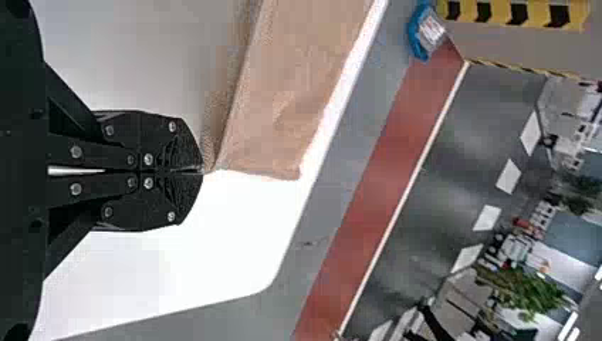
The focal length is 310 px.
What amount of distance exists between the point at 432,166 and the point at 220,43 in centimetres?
315.4

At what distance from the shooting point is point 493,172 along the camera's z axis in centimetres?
514.1

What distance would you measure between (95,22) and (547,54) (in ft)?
8.24

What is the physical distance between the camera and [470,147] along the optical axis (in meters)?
3.79

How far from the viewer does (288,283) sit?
6.988ft

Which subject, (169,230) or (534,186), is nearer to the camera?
(169,230)

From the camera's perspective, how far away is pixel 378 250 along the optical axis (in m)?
3.03

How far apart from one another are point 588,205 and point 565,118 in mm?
6757

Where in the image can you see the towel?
(284, 93)

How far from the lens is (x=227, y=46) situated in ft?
1.08

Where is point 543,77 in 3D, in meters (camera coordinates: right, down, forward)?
(3.861, -1.492, 4.966)

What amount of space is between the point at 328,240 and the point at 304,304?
1.872 ft

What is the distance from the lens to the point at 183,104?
1.075ft

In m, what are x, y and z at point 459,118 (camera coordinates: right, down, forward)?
(1.581, -0.520, 3.158)

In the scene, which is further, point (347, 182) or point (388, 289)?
point (388, 289)

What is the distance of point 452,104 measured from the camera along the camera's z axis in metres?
2.91

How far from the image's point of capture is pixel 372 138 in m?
2.17

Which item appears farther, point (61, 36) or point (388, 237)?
point (388, 237)
